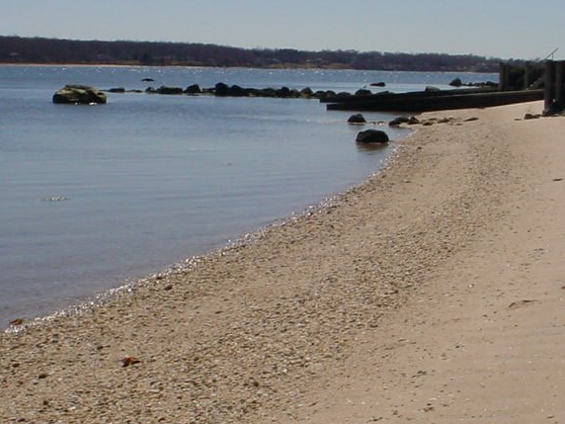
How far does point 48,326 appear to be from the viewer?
1031cm

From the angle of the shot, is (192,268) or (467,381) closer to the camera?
(467,381)

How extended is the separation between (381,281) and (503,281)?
1542mm

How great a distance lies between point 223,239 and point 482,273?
610cm

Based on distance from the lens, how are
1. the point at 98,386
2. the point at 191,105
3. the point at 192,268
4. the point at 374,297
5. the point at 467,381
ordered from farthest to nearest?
the point at 191,105 → the point at 192,268 → the point at 374,297 → the point at 98,386 → the point at 467,381

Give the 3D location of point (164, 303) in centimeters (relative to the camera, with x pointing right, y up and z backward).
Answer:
(-127, -99, -1098)

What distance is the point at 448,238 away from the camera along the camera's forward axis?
13115 mm

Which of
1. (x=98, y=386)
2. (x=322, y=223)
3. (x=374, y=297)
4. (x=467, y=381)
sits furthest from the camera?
(x=322, y=223)

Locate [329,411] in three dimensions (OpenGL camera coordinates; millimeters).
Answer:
(311, -1320, -6754)

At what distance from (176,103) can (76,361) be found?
70.3m

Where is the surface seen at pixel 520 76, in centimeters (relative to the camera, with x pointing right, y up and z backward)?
(1565, 891, -6681)

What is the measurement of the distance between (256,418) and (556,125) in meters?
27.7

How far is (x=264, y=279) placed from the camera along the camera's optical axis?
11.9m

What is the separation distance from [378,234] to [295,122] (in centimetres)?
3949

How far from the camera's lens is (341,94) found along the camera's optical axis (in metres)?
79.7

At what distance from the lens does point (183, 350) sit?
8942 millimetres

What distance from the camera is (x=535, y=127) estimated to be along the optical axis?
33.5m

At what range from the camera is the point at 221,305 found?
35.0ft

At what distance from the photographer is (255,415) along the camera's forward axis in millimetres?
6925

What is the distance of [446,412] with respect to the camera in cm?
623

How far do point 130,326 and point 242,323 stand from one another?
1142 mm

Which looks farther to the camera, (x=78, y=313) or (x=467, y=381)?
(x=78, y=313)
